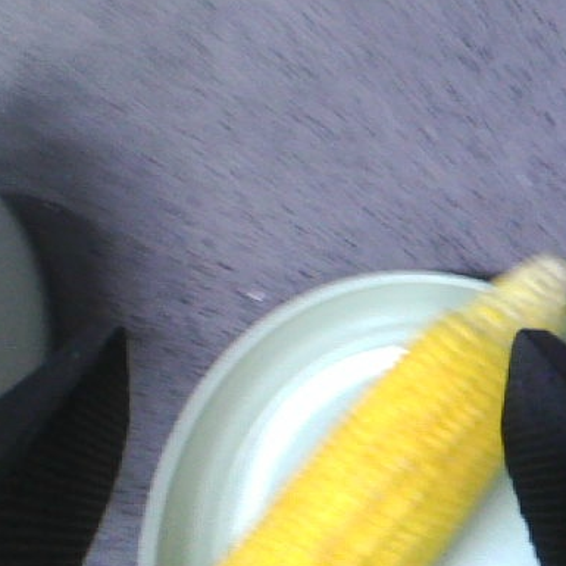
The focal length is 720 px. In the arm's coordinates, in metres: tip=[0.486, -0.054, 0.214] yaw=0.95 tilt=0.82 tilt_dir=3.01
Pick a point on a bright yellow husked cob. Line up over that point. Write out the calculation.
Bright yellow husked cob: pixel (382, 497)
Going straight down, the gripper lands at: (467, 408)
Error right in the image ~ -0.023 m
Error up in the image ~ -0.024 m
Image right, in the arm's axes = (cos(yaw), sin(yaw)) = (cos(0.95), sin(0.95)) = (0.582, 0.813)
Image up, in the arm's axes = (-sin(yaw), cos(yaw)) = (-0.813, 0.582)
Move = error right * image right + error up * image up = -0.023 * (0.582, 0.813) + (-0.024) * (-0.813, 0.582) = (0.006, -0.033) m
Goal = tip + move = (0.486, -0.054) + (0.006, -0.033) = (0.492, -0.087) m
Distance to move = sqrt(0.006**2 + (-0.033)**2) = 0.034 m
Lined up to begin with (within 0.02 m)? 0.034 >= 0.02, so no
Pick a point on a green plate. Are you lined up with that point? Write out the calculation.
Green plate: pixel (284, 382)
Going straight down, the gripper lands at: (467, 408)
Error right in the image ~ -0.078 m
Error up in the image ~ 0.012 m
Image right, in the arm's axes = (cos(yaw), sin(yaw)) = (cos(0.95), sin(0.95)) = (0.582, 0.813)
Image up, in the arm's axes = (-sin(yaw), cos(yaw)) = (-0.813, 0.582)
Move = error right * image right + error up * image up = -0.078 * (0.582, 0.813) + 0.012 * (-0.813, 0.582) = (-0.055, -0.056) m
Goal = tip + move = (0.486, -0.054) + (-0.055, -0.056) = (0.431, -0.110) m
Distance to move = sqrt((-0.055)**2 + (-0.056)**2) = 0.078 m
Lined up (within 0.02 m)? 0.078 >= 0.02, so no
